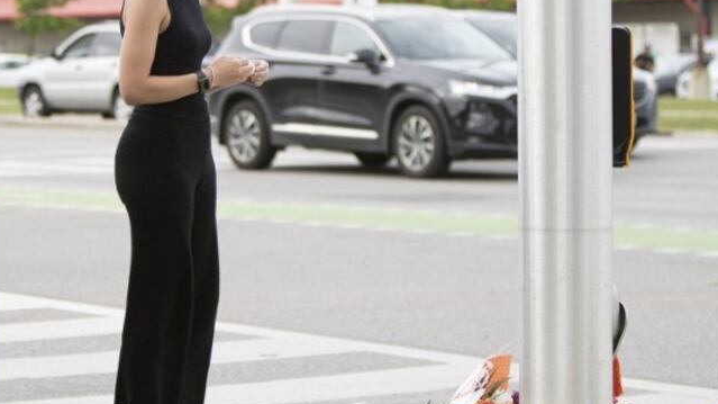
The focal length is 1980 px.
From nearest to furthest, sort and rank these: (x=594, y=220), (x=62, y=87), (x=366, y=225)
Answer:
(x=594, y=220)
(x=366, y=225)
(x=62, y=87)

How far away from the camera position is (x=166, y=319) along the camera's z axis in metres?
6.31

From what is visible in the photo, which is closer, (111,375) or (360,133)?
(111,375)

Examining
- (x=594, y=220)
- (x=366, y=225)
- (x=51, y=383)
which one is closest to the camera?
(x=594, y=220)

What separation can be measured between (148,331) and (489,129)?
13.9 meters

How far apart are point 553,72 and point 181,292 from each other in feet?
5.68

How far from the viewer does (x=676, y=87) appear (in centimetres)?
5008

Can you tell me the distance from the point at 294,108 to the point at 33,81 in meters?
15.1

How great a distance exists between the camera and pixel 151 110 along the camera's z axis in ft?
20.7

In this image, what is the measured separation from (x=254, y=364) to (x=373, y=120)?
38.8 feet

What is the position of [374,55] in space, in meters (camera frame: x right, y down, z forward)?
(0.17, -1.53, 20.83)

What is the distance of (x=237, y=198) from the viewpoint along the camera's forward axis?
59.7ft

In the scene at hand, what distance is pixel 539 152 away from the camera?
5.10 m

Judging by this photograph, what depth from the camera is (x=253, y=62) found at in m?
6.31

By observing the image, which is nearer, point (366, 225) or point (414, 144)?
point (366, 225)

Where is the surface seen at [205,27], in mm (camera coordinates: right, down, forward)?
(-498, -563, 6401)

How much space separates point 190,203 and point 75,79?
1125 inches

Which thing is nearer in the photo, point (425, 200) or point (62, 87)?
point (425, 200)

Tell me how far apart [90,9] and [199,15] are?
7029cm

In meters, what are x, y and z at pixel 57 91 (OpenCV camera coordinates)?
(-5.32, -1.94, 34.90)

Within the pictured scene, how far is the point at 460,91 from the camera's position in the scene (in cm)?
2007

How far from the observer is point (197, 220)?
6.37 metres

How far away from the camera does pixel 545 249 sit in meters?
5.11
